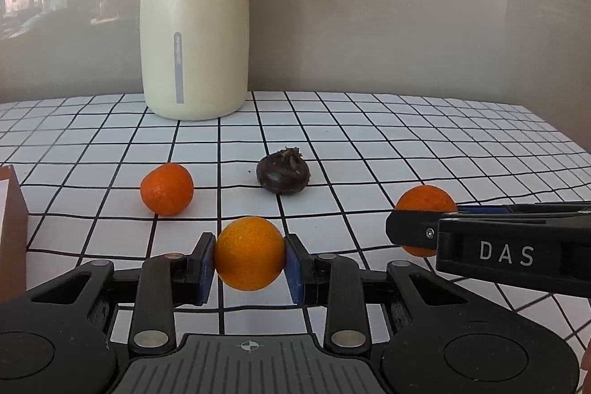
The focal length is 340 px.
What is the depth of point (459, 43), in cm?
49.6
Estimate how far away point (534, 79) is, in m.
0.532
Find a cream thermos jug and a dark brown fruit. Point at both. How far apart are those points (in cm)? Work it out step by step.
Cream thermos jug: pixel (196, 7), depth ~ 32.9 cm
Dark brown fruit: pixel (283, 173), depth ~ 26.4 cm
Gap in the image plane ~ 19.1 cm
Depth gap = 32.9 - 26.4 = 6.5 cm
Total distance = sqrt(gap in the image plane**2 + depth gap**2) = sqrt(19.1**2 + 6.5**2) = 20.2 cm
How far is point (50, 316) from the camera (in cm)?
6.1
